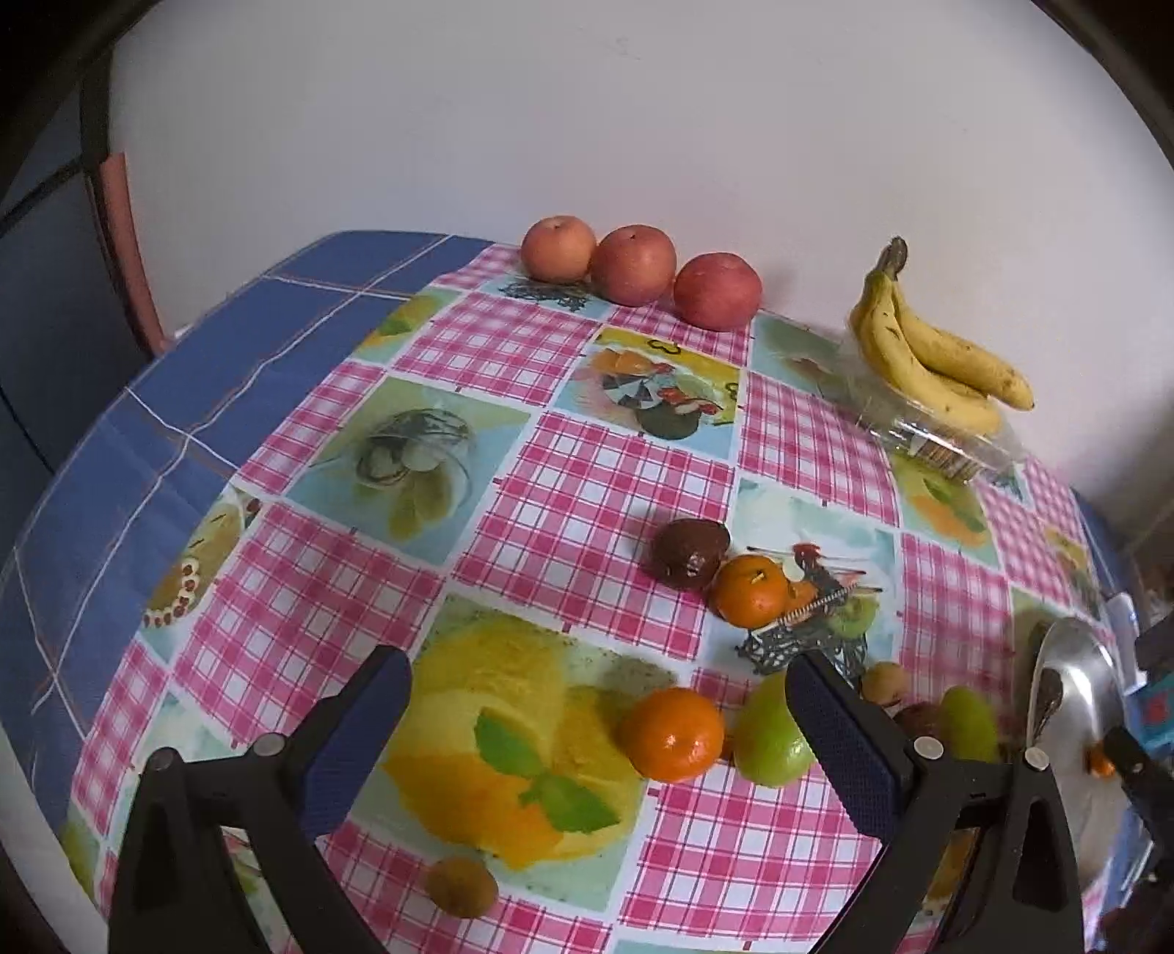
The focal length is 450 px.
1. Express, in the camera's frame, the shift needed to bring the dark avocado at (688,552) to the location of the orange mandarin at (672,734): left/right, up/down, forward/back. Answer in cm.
left by 1.3cm, down by 6.3cm and back by 4.8cm
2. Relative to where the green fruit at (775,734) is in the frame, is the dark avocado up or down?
up
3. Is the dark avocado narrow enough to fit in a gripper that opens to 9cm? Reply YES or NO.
YES
